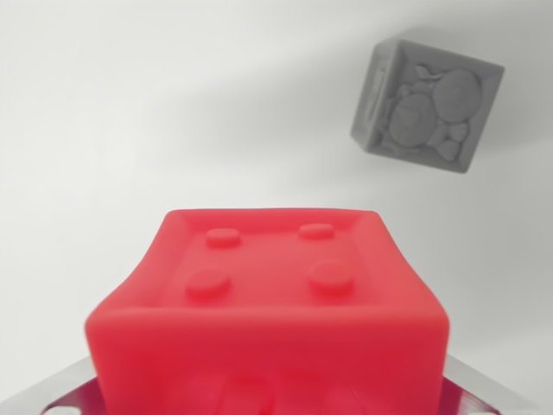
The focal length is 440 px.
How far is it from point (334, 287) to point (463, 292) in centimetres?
25.8

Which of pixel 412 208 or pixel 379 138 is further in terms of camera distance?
pixel 412 208

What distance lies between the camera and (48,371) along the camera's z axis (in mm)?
318

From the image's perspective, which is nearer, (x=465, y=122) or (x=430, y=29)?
(x=465, y=122)

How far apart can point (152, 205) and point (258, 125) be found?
0.086 meters

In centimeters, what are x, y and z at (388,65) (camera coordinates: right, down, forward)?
(5.1, -6.9, 21.2)

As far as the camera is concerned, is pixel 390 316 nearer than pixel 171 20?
Yes

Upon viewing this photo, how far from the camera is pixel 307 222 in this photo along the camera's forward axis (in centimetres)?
10.2

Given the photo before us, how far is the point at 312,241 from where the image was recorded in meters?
0.094

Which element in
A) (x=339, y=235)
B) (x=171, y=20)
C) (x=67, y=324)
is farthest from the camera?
(x=67, y=324)

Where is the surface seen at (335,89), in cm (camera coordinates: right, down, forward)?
(3.2, -7.1, 26.1)

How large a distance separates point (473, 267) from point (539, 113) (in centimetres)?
10.4

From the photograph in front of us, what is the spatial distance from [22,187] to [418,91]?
9.60 inches

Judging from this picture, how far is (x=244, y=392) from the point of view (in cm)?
7.0

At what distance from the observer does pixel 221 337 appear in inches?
2.64

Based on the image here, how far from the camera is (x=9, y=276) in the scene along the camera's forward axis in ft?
0.974

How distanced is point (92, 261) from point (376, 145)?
0.200 meters

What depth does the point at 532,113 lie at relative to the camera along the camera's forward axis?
264mm

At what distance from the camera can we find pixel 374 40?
0.829 ft

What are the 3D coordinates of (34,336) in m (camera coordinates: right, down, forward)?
(-0.174, 0.090, 0.310)

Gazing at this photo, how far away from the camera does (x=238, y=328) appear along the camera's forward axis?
6.7 cm

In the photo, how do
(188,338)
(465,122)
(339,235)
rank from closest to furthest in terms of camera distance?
1. (188,338)
2. (339,235)
3. (465,122)

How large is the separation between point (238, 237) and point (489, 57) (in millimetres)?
227
